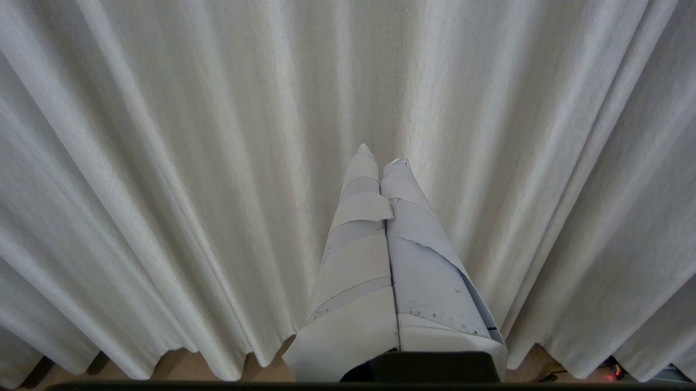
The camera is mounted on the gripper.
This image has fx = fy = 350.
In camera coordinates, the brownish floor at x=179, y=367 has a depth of 116.9 cm.
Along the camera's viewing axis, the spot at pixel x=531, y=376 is 110.7 cm out.
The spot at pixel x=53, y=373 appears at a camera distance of 114.6 cm.
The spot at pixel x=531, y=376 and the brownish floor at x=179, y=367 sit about 113.9 cm from each other.
